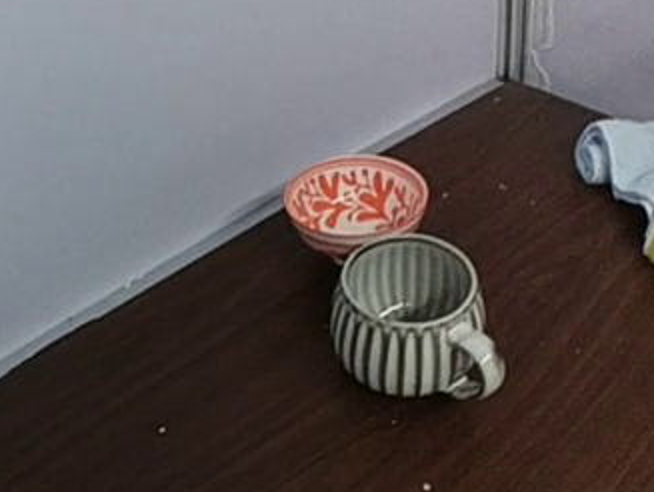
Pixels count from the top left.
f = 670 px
Point (527, 225) and point (211, 341): distance?
A. 29cm B. 14cm C. 20cm
Answer: A
Report the depth value at point (17, 211).
A. 97cm B. 46cm
Answer: B
the depth at point (527, 225)?
A. 58cm B. 121cm C. 28cm
Answer: A
If you measured from the camera, would point (211, 341) or point (331, 113) be closer?
A. point (211, 341) B. point (331, 113)
Answer: A
Please report the distance between the lens and point (537, 183).
A. 30cm B. 63cm
Answer: B
